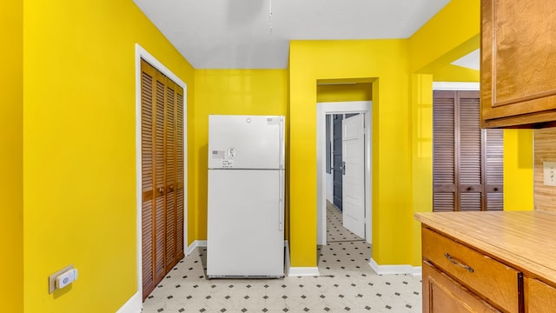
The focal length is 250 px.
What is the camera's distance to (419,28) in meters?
2.44

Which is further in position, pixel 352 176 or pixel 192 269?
pixel 352 176

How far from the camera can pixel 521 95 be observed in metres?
0.99

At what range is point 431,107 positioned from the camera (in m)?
2.66

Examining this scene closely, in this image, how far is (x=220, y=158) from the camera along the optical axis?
8.39 ft

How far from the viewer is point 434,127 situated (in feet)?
10.4

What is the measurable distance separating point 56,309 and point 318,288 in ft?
6.38

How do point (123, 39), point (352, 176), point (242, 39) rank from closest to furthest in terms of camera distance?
1. point (123, 39)
2. point (242, 39)
3. point (352, 176)

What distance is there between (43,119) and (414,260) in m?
3.21

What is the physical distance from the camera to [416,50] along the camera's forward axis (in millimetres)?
2518

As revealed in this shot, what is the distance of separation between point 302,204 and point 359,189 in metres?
1.50

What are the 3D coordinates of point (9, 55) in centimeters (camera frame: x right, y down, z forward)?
(-114, -43, 108)

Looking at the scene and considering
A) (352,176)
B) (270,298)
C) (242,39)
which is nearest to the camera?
(270,298)

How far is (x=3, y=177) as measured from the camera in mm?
1069

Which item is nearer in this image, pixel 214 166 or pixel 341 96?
pixel 214 166

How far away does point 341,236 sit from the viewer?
153 inches

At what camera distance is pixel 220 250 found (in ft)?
8.36

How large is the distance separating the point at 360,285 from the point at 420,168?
1.33 metres

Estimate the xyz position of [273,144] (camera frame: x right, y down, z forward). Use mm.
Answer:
(-48, -118, 2539)

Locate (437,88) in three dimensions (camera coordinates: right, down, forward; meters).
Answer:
(1.99, -0.85, 3.16)

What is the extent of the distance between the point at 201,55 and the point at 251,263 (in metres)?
2.44

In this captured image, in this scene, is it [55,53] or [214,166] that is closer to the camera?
[55,53]

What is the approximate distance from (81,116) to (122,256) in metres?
1.05
